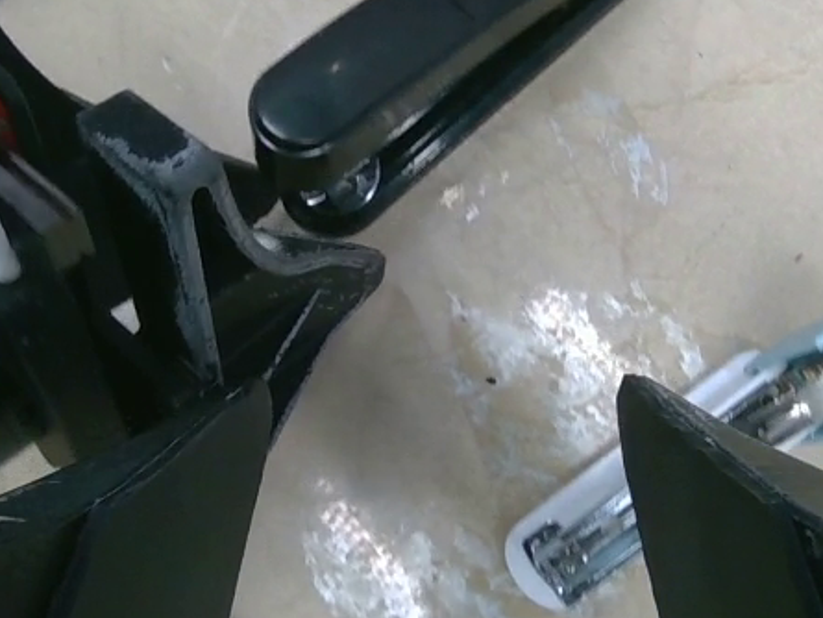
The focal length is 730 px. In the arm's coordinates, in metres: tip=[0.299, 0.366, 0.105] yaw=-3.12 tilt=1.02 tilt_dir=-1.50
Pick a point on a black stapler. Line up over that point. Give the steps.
Black stapler: at (459, 15)
Where the gripper would land: (463, 400)
Gap right in the image ≈ 0.003 m
Gap up in the image ≈ 0.100 m
Image right, in the arm's axes = (cos(yaw), sin(yaw)) = (cos(-3.12), sin(-3.12)) = (-1.000, -0.022)
Image up, in the arm's axes = (-sin(yaw), cos(yaw)) = (0.022, -1.000)
Move = gap right × image right + gap up × image up = 0.003 × (-1.000, -0.022) + 0.100 × (0.022, -1.000) = (-0.001, -0.100) m
Goal = tip + move = (0.299, 0.366) + (-0.001, -0.100) = (0.298, 0.266) m
Distance to move = √((-0.001)² + (-0.100)²) = 0.100 m
Already lined up (within 0.02 m)? 0.100 ≥ 0.02, so no
